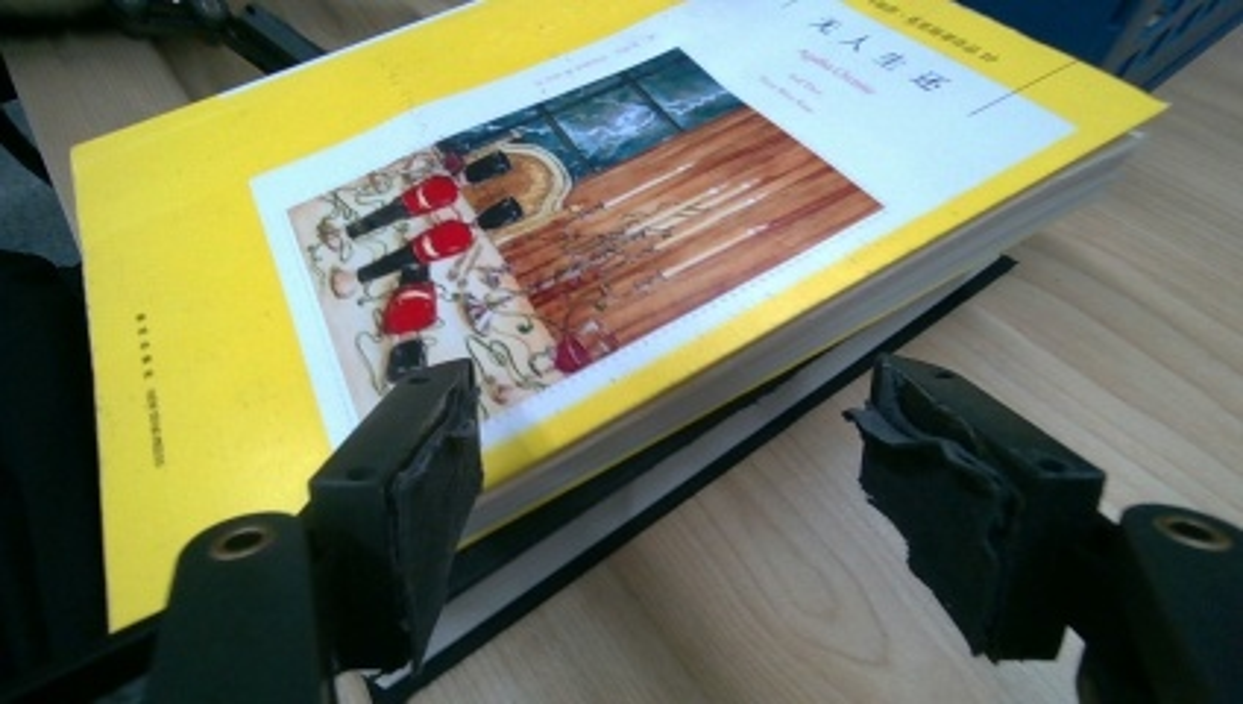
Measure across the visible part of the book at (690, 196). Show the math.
True size ≈ 24.7 cm
Opposite edges: (101, 406), (1070, 61)
Size in pixels = √((1070 - 101)² + (406 - 61)²) = 1029 px
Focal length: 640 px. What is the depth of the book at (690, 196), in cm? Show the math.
Depth = focal length × true size / size in pixels = 640 × 24.7 / 1029 = 15.4 cm
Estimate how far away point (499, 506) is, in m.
0.128
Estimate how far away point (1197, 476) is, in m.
0.158
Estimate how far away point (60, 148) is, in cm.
25.2
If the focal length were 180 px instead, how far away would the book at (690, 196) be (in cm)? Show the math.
Depth = focal length × true size / size in pixels = 180 × 24.7 / 1029 = 4.3 cm
